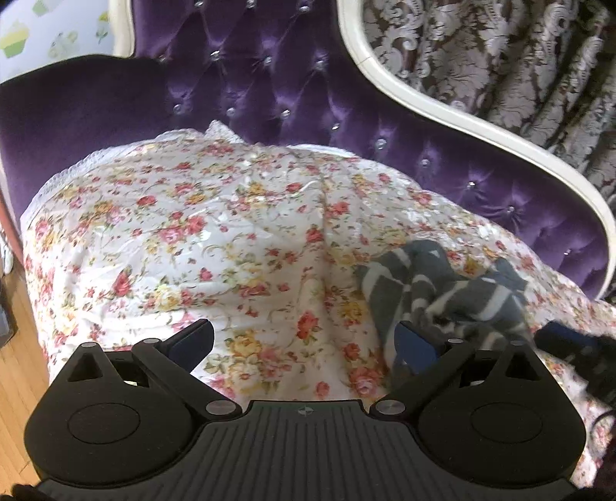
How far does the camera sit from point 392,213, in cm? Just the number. 38.5
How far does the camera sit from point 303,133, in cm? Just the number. 50.2
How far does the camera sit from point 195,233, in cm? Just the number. 27.6
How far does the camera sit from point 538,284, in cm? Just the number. 36.8
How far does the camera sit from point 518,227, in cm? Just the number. 43.0
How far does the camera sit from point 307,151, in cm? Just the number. 48.0
